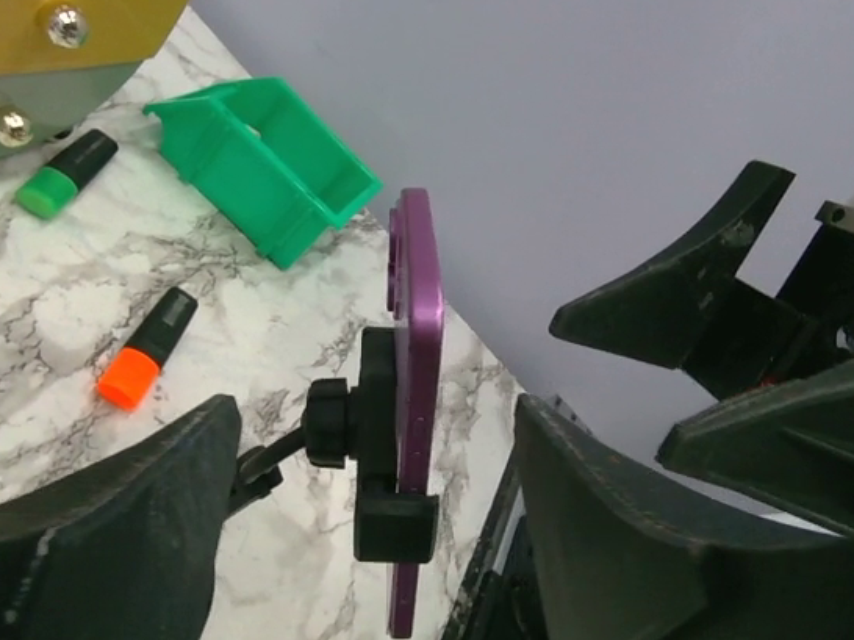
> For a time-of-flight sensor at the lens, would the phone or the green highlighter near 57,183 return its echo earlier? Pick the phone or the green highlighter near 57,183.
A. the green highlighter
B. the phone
B.
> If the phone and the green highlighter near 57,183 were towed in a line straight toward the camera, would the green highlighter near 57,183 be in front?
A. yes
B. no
B.
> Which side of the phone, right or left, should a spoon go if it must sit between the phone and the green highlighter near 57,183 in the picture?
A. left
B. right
A.
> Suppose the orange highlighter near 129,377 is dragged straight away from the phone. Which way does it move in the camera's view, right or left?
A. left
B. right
A.
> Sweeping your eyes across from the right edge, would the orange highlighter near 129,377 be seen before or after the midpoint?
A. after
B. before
A.
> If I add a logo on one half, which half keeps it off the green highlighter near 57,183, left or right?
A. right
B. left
A.
